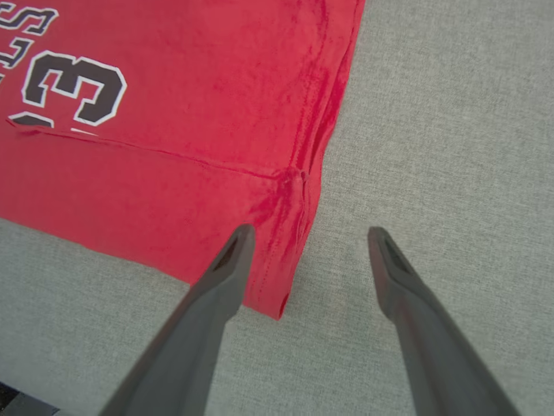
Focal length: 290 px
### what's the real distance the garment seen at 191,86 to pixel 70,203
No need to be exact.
about 115 mm

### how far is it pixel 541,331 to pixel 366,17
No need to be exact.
about 232 mm

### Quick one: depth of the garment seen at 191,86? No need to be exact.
about 195 mm

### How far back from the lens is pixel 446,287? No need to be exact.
about 164 mm

